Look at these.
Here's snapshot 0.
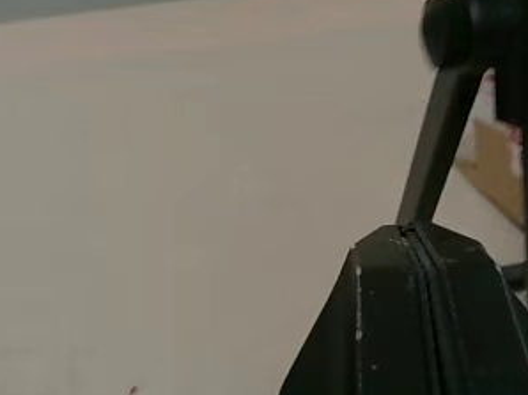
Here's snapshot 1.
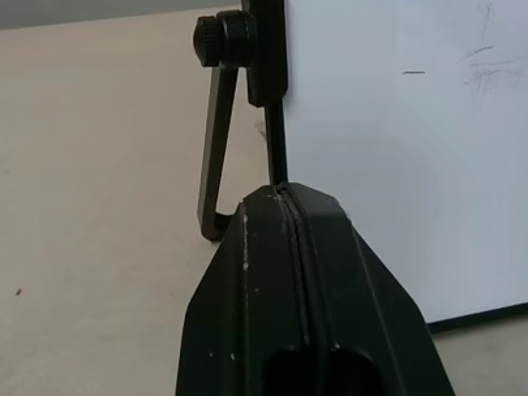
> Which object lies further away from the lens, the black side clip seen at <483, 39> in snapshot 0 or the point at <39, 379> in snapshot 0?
the point at <39, 379> in snapshot 0
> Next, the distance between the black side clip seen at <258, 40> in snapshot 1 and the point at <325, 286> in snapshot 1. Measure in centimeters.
8.4 cm
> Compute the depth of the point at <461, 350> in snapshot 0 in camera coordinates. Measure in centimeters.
6.6 cm
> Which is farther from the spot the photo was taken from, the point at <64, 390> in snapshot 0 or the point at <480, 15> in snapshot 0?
the point at <64, 390> in snapshot 0
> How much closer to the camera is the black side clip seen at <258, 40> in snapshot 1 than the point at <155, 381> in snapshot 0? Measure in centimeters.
7.8 cm
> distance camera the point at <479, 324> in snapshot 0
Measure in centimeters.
6.9 cm
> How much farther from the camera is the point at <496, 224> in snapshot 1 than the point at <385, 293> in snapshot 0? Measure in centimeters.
9.4 cm
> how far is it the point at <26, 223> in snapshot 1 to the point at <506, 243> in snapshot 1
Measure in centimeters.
20.6 cm
